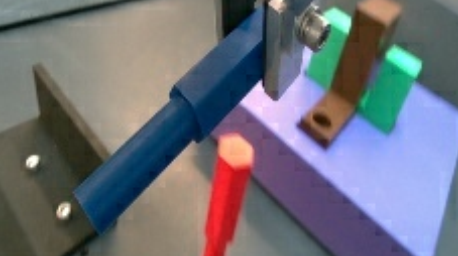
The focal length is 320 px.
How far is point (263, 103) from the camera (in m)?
0.303
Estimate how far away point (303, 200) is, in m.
0.280
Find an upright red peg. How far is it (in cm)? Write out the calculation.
Position in the image: (222, 212)
Endpoints: (209, 209), (239, 214)
Span in the image = sqrt((239 - 209)^2 + (214 - 209)^2) = 30 px
True span: about 1.9 cm
Depth = focal length * true span / span in the image = 320 * 1.9 / 30 = 20.3 cm
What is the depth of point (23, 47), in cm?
36.7
